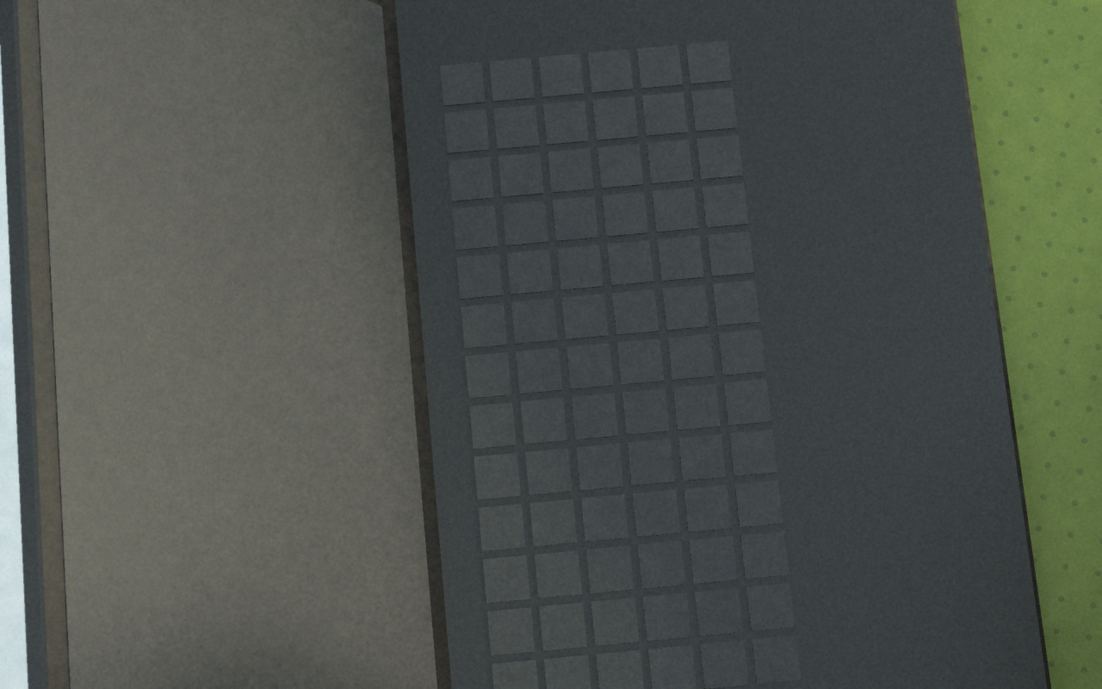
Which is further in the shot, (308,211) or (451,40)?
(451,40)

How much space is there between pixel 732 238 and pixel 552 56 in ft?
0.324

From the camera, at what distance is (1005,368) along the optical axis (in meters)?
0.773

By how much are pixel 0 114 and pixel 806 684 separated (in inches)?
43.78

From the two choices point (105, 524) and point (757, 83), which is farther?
point (757, 83)

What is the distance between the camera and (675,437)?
0.767 meters

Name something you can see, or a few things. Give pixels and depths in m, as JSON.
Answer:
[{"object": "laptop", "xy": [509, 348], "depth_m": 0.773}]

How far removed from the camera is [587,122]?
79.0 centimetres

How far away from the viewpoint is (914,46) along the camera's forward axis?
79.7 cm

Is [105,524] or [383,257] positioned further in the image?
[383,257]

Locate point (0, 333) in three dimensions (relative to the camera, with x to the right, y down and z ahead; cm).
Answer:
(-43.6, -0.9, 163.6)

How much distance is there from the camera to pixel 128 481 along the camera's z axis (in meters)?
0.623

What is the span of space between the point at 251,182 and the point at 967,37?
294mm

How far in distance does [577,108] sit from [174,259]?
0.195 meters

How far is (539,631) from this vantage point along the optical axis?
2.468 ft

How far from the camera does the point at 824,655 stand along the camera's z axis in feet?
2.465

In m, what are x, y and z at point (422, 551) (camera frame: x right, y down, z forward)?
(-0.047, 0.075, 0.747)

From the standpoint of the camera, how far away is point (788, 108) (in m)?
0.792
